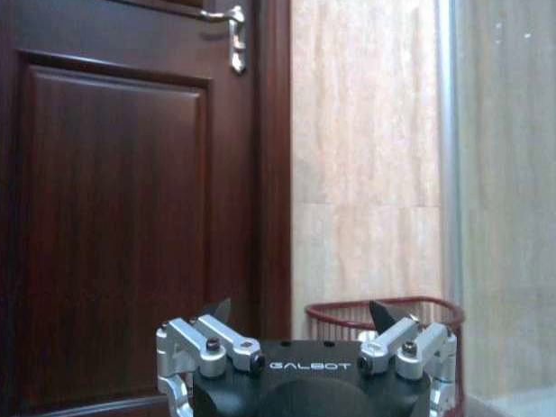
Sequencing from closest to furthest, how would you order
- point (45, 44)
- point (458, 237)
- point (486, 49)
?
point (45, 44), point (458, 237), point (486, 49)

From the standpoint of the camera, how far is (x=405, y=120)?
839 millimetres

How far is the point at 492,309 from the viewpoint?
2.919 ft

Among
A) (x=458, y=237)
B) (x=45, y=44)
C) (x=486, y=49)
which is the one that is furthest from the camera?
(x=486, y=49)

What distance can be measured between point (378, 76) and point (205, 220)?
55.9 centimetres

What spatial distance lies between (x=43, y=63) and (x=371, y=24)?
815 mm

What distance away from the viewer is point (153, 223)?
2.386ft

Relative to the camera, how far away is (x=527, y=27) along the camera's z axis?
1029 millimetres

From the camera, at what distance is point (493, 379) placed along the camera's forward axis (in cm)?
88.1

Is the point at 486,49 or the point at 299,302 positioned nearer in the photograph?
the point at 299,302

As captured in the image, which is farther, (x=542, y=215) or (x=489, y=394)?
(x=542, y=215)

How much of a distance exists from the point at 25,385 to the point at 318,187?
28.53 inches

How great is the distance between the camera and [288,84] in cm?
74.0

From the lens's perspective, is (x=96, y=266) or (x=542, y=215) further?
(x=542, y=215)

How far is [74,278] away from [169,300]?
8.15 inches

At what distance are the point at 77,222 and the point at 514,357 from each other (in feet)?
4.15

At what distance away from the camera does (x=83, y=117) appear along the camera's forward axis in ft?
2.28

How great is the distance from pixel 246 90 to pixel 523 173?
3.070 feet

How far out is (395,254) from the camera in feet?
2.64

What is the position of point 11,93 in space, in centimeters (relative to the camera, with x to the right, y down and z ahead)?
(-57.5, -18.7, 65.7)

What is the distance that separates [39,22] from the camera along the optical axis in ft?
2.23

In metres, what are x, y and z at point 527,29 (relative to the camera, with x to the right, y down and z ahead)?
(0.882, -0.475, 1.026)

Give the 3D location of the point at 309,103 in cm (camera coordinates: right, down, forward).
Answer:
(8.2, -20.4, 76.6)
